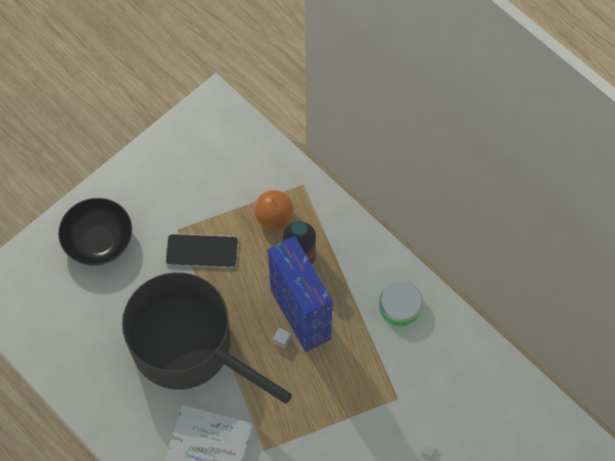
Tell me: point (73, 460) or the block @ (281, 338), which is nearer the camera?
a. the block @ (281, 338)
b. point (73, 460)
a
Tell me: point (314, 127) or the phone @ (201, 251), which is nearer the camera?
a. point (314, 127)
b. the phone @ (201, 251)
b
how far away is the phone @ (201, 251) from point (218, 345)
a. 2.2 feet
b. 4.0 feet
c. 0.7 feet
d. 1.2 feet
c
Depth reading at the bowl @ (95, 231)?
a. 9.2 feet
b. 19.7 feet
a
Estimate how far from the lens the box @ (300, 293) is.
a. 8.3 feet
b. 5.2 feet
a
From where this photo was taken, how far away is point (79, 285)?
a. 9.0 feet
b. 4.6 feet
a
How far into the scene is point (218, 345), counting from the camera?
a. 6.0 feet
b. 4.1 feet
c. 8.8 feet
c
